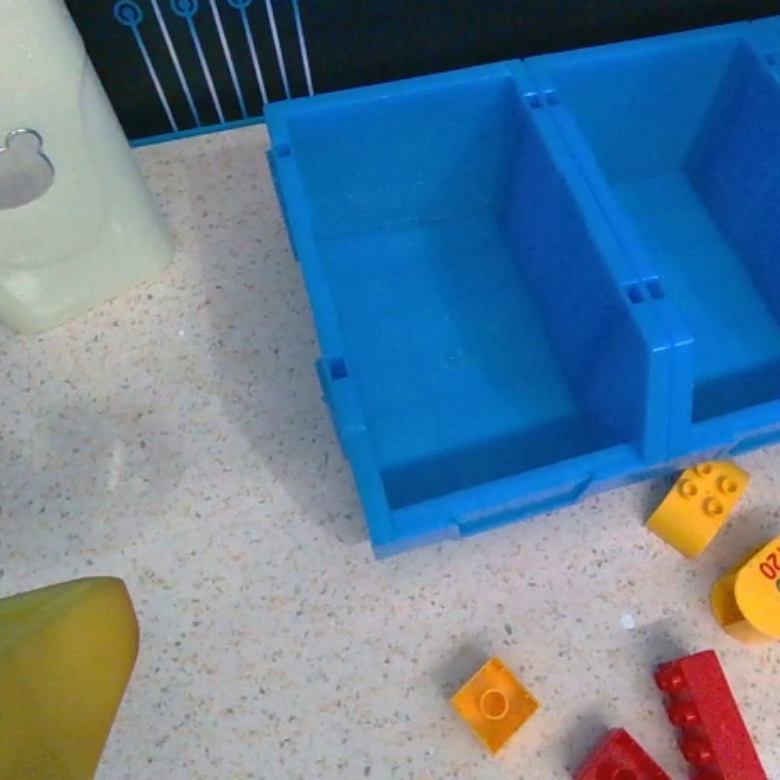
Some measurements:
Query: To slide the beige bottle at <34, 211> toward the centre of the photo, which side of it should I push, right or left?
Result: Left
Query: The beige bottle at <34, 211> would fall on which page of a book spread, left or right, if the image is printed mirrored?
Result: Right
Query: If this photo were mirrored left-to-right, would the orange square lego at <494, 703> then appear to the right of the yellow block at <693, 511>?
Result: Yes
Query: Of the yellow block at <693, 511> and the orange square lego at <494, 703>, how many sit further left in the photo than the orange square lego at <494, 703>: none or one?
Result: None
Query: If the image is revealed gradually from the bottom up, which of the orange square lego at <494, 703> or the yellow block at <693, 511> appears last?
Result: The yellow block
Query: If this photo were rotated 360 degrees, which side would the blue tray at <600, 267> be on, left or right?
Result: Right
